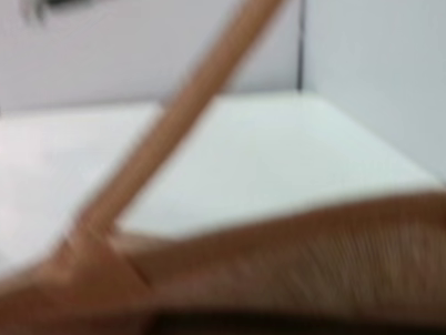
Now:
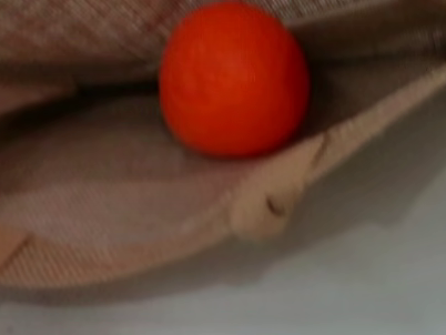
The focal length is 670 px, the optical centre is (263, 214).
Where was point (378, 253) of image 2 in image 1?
out of view
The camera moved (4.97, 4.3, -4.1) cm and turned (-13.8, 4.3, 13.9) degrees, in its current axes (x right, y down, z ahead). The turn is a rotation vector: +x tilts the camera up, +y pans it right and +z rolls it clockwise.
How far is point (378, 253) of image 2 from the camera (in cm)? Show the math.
Same point in image 1: out of view, so can't triangulate
Depth by eye ≈ 31.3 cm
